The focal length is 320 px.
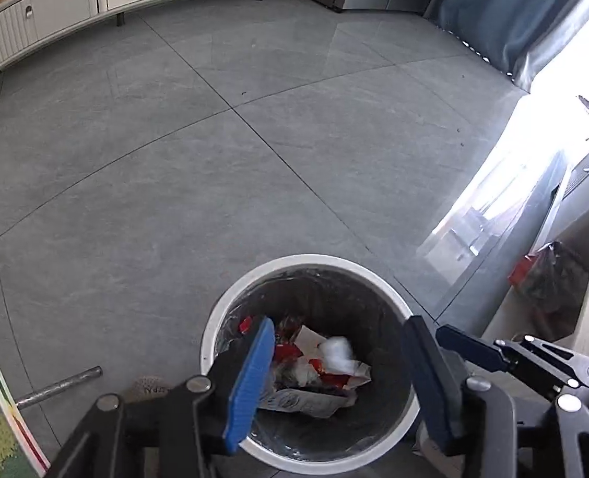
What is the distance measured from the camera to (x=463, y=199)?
87.0 centimetres

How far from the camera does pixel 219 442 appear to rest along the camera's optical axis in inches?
2.72

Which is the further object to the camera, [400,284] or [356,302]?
[400,284]

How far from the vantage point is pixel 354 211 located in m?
0.772

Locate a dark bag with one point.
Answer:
(549, 276)

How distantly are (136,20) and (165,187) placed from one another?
3.858 feet

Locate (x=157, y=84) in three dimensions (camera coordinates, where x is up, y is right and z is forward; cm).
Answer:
(51.1, -47.8, 92.4)

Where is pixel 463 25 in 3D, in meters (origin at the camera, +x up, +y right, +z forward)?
(1.472, 1.090, 1.601)

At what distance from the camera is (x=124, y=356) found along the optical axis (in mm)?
516

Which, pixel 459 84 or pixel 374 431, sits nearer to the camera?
pixel 374 431

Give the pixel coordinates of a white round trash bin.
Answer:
(310, 260)

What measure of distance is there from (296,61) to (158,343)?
1072 mm

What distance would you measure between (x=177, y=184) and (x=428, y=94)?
1.044m

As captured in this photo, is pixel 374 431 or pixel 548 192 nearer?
pixel 374 431

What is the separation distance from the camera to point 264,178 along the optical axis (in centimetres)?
77.8

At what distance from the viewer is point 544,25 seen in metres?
1.151

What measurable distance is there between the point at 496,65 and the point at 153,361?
2348 millimetres

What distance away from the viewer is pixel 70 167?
70.7 centimetres

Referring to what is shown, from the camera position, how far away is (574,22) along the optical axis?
3.134 ft
